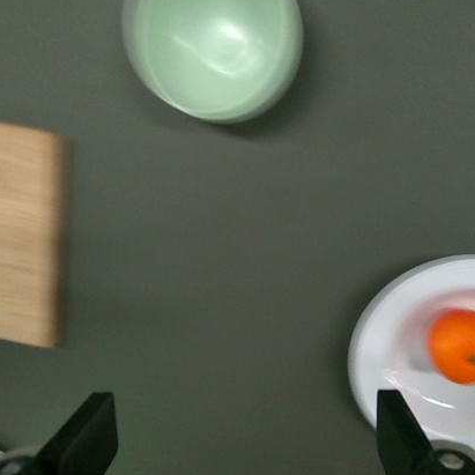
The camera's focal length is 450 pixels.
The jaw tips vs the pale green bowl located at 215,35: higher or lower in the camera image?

Lower.

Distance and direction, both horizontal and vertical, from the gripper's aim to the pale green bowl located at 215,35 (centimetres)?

Left by 4.5 cm, then up by 23.6 cm.

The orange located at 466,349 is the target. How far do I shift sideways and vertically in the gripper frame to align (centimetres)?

Right by 18.0 cm, then down by 4.7 cm.

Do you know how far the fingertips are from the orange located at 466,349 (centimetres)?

Approx. 29.7 cm.

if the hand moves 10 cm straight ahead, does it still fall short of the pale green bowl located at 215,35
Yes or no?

Yes.

